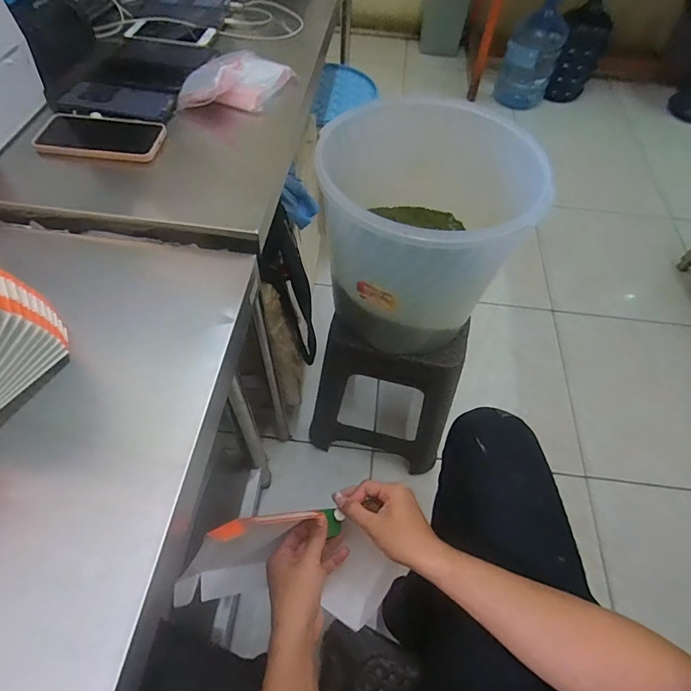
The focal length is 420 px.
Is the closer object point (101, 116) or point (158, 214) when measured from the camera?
point (101, 116)

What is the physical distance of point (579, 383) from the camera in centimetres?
136.6

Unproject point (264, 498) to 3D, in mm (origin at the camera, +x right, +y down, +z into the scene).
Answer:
(-219, 413, 1146)

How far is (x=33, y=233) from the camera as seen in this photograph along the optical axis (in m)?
0.54

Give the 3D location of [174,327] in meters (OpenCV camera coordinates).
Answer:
(-0.204, -0.021, 0.507)

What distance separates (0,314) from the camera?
1.150 feet

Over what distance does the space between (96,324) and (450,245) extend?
443 millimetres

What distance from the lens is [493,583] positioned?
43.2cm

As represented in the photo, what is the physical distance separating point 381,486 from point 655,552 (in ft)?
3.20

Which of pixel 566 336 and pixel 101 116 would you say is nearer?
pixel 101 116

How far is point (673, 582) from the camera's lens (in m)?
1.04

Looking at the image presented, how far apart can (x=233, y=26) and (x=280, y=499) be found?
1.10 m

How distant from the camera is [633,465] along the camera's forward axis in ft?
4.04

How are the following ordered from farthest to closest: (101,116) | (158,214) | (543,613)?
(158,214)
(101,116)
(543,613)

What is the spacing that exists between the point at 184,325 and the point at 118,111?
38.6 centimetres

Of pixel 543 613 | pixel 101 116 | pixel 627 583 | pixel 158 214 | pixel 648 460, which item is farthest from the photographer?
pixel 648 460

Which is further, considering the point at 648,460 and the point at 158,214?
the point at 648,460

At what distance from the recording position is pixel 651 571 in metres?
1.06

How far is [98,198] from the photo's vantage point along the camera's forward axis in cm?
69.4

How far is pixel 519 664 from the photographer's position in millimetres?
422

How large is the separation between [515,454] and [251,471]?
0.61m

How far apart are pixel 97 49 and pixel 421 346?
0.80 metres

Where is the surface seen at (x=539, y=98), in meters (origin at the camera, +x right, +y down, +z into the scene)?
(1.088, -1.385, 2.378)
